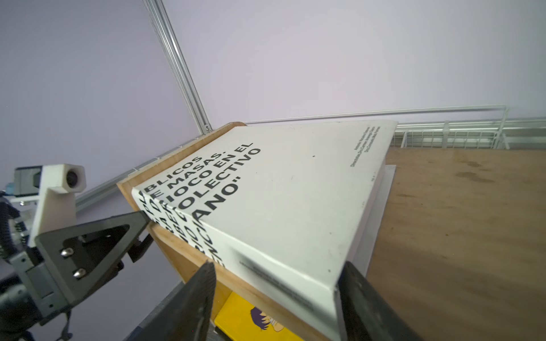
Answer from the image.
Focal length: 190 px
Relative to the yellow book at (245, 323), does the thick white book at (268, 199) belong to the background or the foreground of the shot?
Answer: the foreground
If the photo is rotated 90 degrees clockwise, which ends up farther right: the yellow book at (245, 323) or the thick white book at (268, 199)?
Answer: the thick white book
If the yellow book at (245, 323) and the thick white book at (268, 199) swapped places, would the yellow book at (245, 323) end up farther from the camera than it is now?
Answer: no
